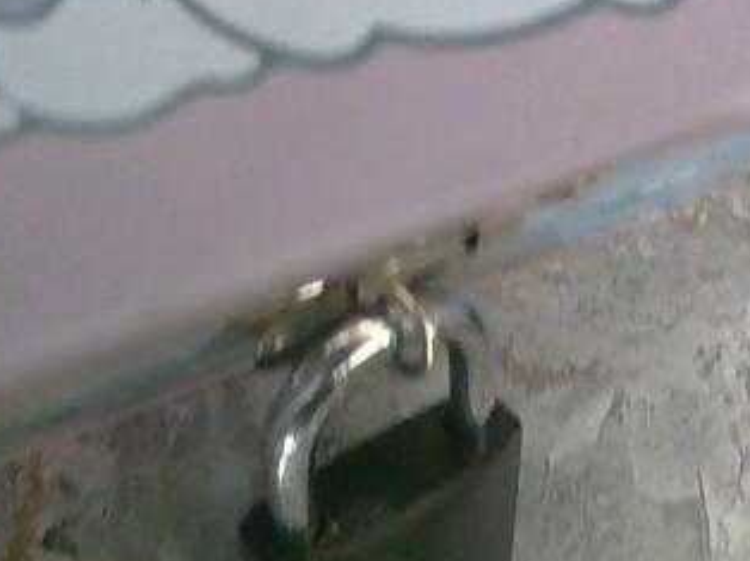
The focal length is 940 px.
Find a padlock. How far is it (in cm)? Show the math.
Pixel: (373, 550)
Edges: (242, 544), (519, 447)
Size in the image = √((519 - 242)² + (544 - 447)²) = 293 px
Actual size ≈ 3.1 cm
Depth = focal length × actual size / size in the image = 940 × 3.1 / 293 = 9.9 cm
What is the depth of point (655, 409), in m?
0.142
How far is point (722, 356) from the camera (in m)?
0.150
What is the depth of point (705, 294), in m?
0.152
